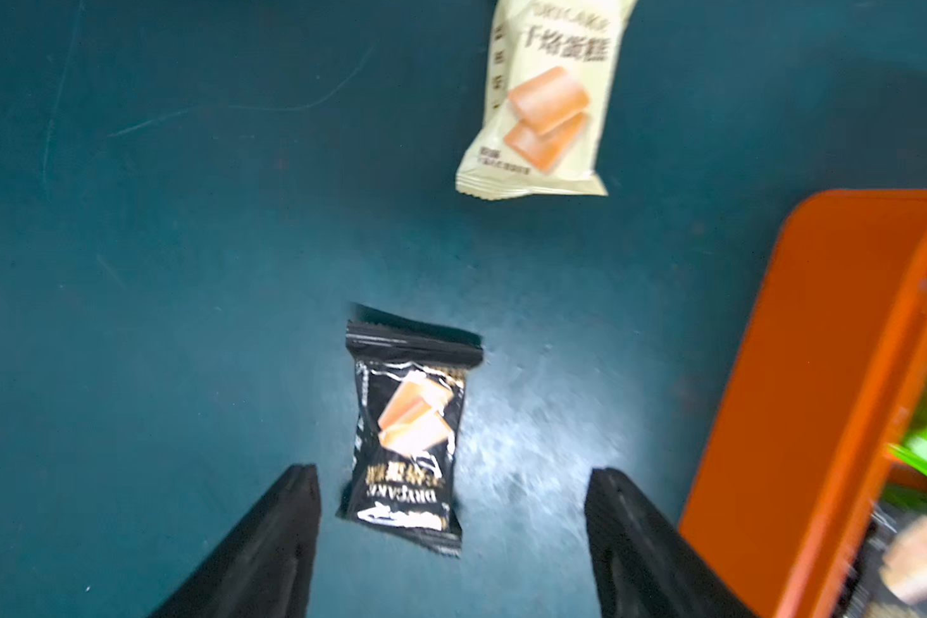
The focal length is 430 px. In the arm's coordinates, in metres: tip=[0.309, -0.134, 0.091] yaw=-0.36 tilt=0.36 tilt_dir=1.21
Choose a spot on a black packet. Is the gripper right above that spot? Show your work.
Black packet: pixel (409, 431)
Going straight down, the gripper lands at: (456, 380)
Error right in the picture: about -0.018 m
Error up in the picture: about -0.018 m
Picture right, in the arm's axes = (cos(yaw), sin(yaw)) = (cos(-0.36), sin(-0.36)) = (0.936, -0.352)
Picture up, in the arm's axes = (-sin(yaw), cos(yaw)) = (0.352, 0.936)
Move = error right * picture right + error up * picture up = -0.018 * (0.936, -0.352) + (-0.018) * (0.352, 0.936) = (-0.023, -0.011) m
Goal = tip + move = (0.309, -0.134) + (-0.023, -0.011) = (0.286, -0.145) m
Length of the move = sqrt((-0.023)^2 + (-0.011)^2) = 0.025 m
Lined up (within 0.02 m)? 0.025 >= 0.02, so no
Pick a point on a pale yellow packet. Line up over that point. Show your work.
Pale yellow packet: pixel (545, 81)
Going straight down, the gripper lands at: (456, 380)
Error right in the picture: about 0.029 m
Error up in the picture: about 0.099 m
Picture right, in the arm's axes = (cos(yaw), sin(yaw)) = (cos(-0.36), sin(-0.36)) = (0.936, -0.352)
Picture up, in the arm's axes = (-sin(yaw), cos(yaw)) = (0.352, 0.936)
Move = error right * picture right + error up * picture up = 0.029 * (0.936, -0.352) + 0.099 * (0.352, 0.936) = (0.062, 0.082) m
Goal = tip + move = (0.309, -0.134) + (0.062, 0.082) = (0.371, -0.052) m
Length of the move = sqrt(0.062^2 + 0.082^2) = 0.103 m
Lined up to begin with (within 0.02 m)? 0.103 >= 0.02, so no
